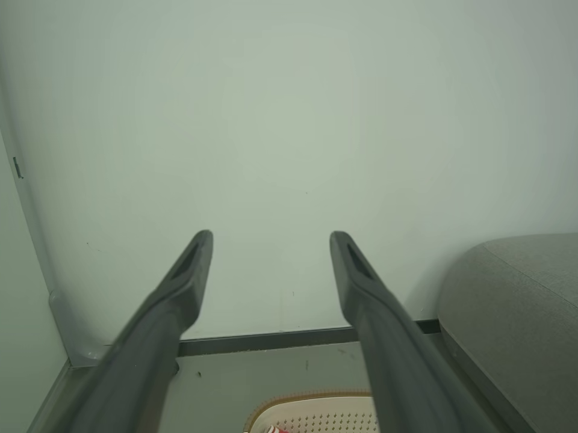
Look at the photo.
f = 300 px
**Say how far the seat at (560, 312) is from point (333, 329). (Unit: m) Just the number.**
0.456

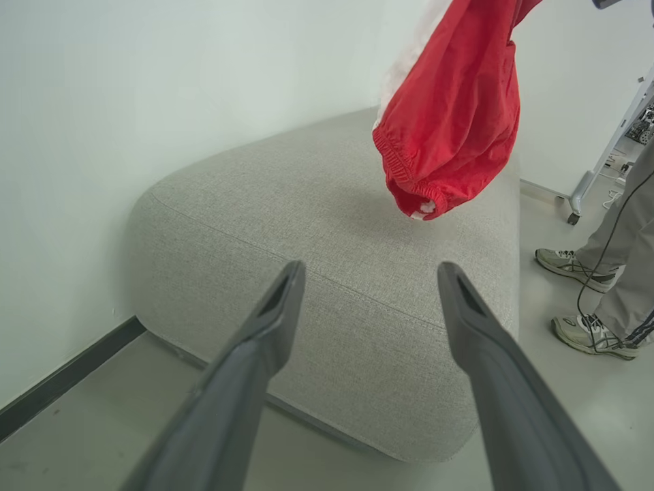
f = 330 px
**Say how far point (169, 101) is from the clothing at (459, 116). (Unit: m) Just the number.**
0.423

